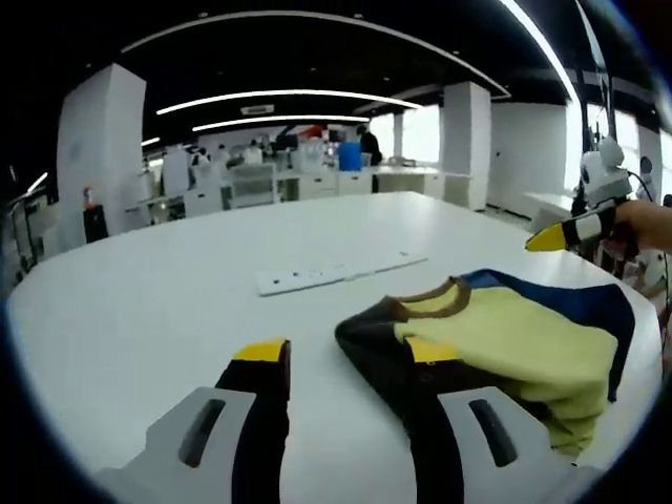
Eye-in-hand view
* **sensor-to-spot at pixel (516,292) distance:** 247 millimeters
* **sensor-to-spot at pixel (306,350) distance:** 211 millimeters
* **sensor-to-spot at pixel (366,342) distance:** 180 millimeters
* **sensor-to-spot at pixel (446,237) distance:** 497 millimeters
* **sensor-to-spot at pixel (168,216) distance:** 2092 millimeters
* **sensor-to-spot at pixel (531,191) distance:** 3182 millimeters
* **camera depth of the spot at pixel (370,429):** 129 millimeters
